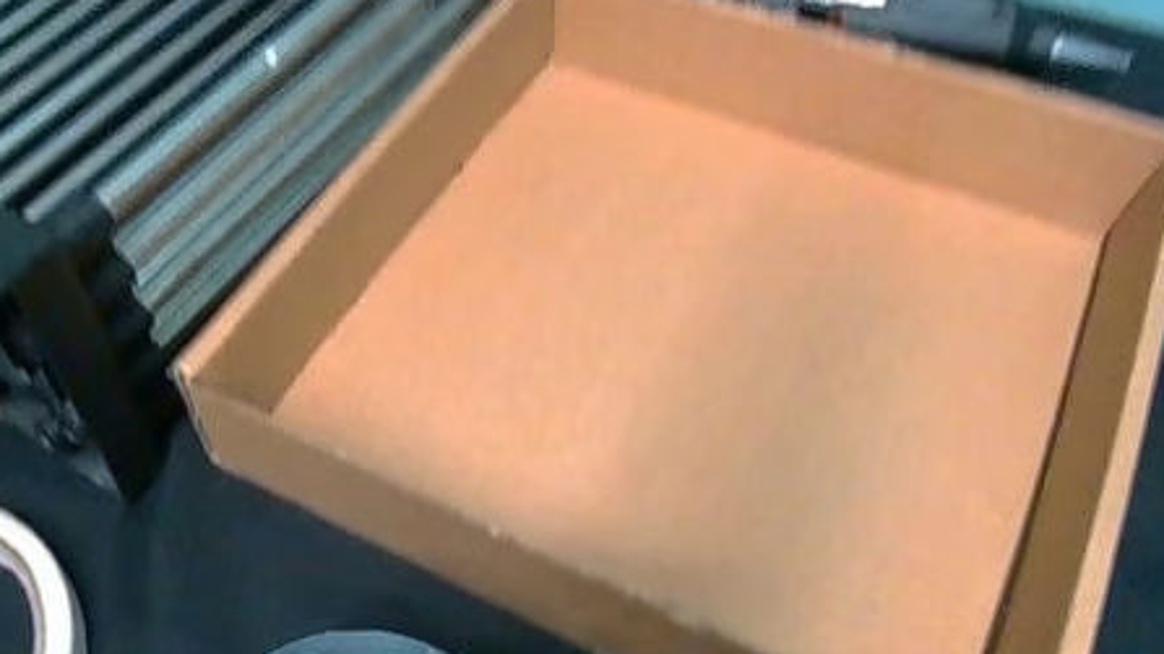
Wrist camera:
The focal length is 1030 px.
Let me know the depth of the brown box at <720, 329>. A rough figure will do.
29 centimeters.
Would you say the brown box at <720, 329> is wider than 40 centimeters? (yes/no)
No.
